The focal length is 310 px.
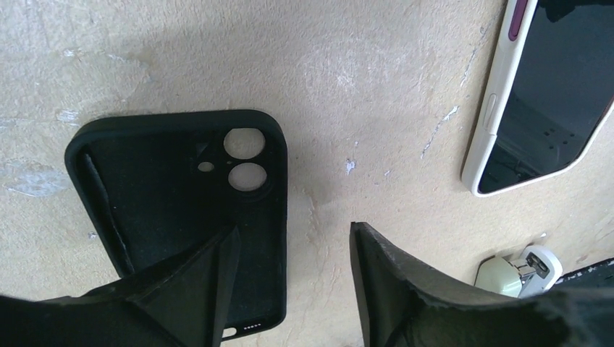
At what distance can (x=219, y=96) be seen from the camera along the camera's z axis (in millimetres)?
112

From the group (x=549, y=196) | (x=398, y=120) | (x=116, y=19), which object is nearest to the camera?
(x=116, y=19)

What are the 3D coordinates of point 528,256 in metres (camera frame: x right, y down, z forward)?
(0.183, 0.067, 0.259)

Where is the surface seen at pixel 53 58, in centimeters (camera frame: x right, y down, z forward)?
(-7.7, -3.5, 9.1)

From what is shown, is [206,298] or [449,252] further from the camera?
[449,252]

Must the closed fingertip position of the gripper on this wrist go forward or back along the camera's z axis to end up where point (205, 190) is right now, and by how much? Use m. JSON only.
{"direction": "back", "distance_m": 0.020}

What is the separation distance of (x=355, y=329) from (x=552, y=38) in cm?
24.2

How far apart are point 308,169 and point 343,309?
143 millimetres

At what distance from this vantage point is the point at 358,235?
12.4 centimetres

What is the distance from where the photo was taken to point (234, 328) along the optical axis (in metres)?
0.201

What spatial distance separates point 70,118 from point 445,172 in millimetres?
170

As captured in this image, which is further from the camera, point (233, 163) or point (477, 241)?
point (477, 241)

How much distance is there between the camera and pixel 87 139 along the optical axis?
0.339ft

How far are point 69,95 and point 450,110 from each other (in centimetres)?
15.0

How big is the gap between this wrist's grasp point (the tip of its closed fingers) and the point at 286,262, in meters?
0.037

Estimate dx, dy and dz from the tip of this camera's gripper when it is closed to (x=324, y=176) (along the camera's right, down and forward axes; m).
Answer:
(0.014, -0.025, 0.001)

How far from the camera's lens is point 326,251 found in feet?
0.609

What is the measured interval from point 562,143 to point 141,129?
0.201 metres

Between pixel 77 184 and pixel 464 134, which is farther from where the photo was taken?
pixel 464 134

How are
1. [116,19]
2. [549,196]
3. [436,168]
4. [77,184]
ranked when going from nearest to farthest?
[116,19], [77,184], [436,168], [549,196]

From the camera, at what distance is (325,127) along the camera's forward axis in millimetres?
133

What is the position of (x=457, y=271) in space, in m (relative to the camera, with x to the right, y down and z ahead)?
(0.119, 0.078, 0.252)

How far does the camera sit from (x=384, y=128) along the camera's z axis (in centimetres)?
14.2

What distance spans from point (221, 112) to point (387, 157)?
3.22 inches

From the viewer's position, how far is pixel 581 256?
30.9 centimetres

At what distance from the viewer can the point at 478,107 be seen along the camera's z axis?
0.149 meters

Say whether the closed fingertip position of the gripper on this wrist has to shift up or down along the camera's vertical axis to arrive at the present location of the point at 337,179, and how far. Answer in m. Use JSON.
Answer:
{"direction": "up", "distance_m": 0.023}
